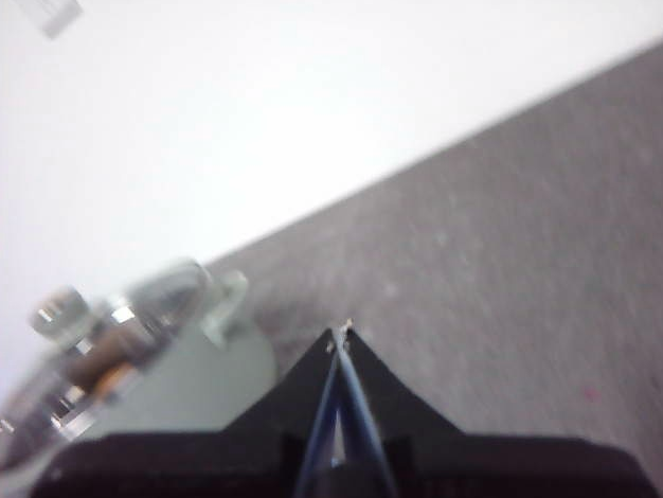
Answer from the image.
By my estimate, the steamer @ column 173, row 389 is 14.4 in from the camera.
Straight-line distance, the spot at pixel column 424, row 17 to the steamer @ column 173, row 389: 22.4 in.
Of the spot at pixel column 485, row 124 and the spot at pixel column 431, row 343, the one sitting further away is the spot at pixel column 485, row 124.
The spot at pixel column 431, row 343 and the spot at pixel column 485, row 124 sit about 17.5 in from each other.
The actual distance between the spot at pixel column 23, row 171 and the spot at pixel column 652, row 369 is close to 39.5 in.
Of the spot at pixel column 652, row 369 and the spot at pixel column 57, row 233, the camera is closer to the spot at pixel column 652, row 369.
